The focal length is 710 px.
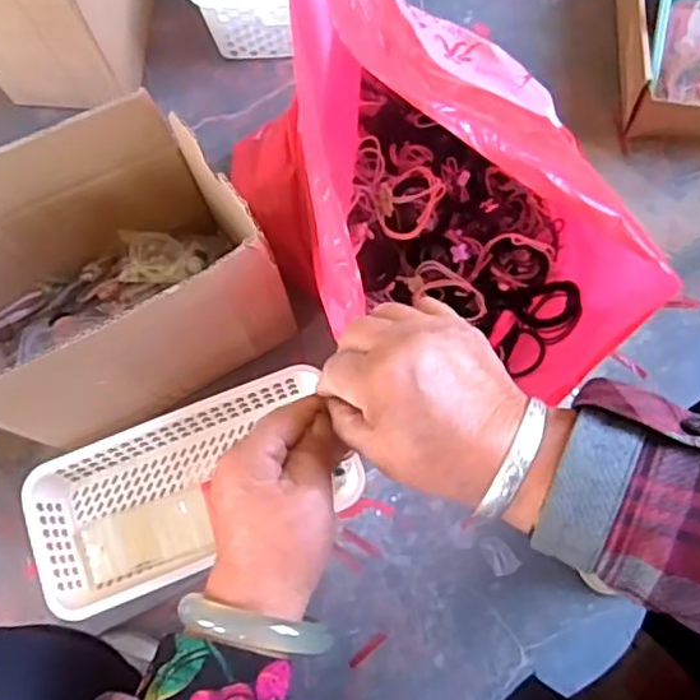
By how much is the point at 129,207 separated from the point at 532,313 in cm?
34.9

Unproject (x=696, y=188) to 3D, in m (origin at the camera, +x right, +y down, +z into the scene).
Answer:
(0.350, -0.162, 0.701)

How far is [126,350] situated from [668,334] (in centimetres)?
63.7

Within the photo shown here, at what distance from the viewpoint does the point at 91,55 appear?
669 millimetres

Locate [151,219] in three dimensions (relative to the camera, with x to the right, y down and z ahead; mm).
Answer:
(-170, -112, 625)

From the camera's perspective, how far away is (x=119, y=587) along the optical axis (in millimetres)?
608

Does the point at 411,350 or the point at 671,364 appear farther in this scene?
the point at 671,364

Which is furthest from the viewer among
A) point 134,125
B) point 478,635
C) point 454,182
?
point 478,635

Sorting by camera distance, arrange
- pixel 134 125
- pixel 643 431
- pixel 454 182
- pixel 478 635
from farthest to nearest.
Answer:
pixel 478 635 → pixel 454 182 → pixel 134 125 → pixel 643 431

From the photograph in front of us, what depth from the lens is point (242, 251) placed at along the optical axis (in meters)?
0.471

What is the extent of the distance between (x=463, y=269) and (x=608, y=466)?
31.1cm

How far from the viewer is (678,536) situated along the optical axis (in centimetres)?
28.9

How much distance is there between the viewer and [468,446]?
0.313 metres

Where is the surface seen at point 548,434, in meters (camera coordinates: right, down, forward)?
(0.090, 0.038, 0.316)

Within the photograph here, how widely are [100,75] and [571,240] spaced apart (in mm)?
469

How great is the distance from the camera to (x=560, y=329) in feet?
1.878

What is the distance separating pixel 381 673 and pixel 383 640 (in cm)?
3.3

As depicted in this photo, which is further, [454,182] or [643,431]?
[454,182]

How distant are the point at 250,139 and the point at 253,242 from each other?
0.290 meters

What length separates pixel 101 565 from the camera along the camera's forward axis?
0.622 meters

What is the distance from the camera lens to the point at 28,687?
0.376m

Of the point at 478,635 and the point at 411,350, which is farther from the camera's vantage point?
the point at 478,635

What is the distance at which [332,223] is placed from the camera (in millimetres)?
443
